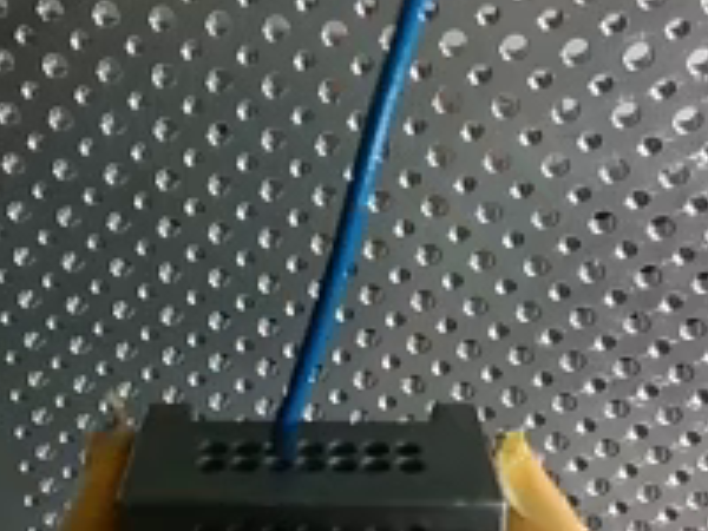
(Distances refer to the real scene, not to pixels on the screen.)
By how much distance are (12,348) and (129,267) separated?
6.8cm

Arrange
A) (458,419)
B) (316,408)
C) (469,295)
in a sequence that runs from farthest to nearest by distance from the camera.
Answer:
(316,408) → (469,295) → (458,419)

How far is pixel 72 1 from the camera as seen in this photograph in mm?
368

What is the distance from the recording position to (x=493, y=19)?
1.182 feet

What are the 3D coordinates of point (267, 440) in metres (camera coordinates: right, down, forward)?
(-0.010, 0.020, 0.120)

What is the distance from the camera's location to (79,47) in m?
0.377

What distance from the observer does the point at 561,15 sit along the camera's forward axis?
14.13 inches

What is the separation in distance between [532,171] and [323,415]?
0.137 m

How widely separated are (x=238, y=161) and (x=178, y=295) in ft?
0.211

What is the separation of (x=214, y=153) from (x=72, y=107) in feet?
0.178

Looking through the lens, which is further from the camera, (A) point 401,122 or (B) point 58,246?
(B) point 58,246

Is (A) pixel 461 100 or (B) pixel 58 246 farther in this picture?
(B) pixel 58 246

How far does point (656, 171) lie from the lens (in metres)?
0.377

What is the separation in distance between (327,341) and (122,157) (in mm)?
108

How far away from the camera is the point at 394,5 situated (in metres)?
0.359

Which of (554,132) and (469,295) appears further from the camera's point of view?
(469,295)

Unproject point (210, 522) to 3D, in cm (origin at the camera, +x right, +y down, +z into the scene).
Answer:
(-1.5, 2.7, 11.0)

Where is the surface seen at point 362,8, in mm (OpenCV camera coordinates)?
(3, -86, 363)

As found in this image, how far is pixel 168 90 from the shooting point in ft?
1.248

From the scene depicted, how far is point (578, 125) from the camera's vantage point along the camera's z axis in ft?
1.222

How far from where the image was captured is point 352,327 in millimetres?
420

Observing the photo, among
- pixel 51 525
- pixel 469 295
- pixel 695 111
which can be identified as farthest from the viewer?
pixel 51 525

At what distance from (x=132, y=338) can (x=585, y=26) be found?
0.696 ft
